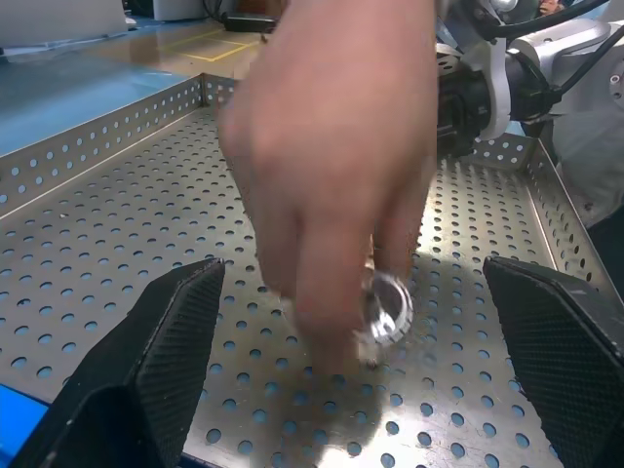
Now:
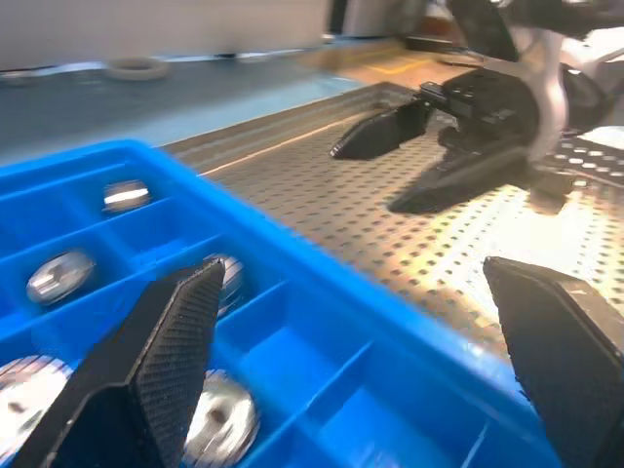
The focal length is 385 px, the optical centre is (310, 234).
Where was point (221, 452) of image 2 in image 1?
out of view
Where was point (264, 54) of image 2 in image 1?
[50, 48]
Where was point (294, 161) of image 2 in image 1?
[101, 199]
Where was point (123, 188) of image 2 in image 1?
out of view
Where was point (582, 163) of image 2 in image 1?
hidden
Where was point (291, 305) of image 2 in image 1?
out of view
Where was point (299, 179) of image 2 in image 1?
[111, 227]
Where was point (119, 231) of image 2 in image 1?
out of view
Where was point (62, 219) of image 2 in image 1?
out of view
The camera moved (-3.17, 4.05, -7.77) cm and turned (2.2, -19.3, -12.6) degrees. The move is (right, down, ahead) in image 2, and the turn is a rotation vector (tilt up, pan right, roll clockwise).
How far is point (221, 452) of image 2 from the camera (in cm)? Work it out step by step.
In image 1: out of view, so can't triangulate
Estimated depth ≈ 15.1 cm
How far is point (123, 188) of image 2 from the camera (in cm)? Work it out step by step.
In image 1: out of view, so can't triangulate
Estimated depth ≈ 26.1 cm
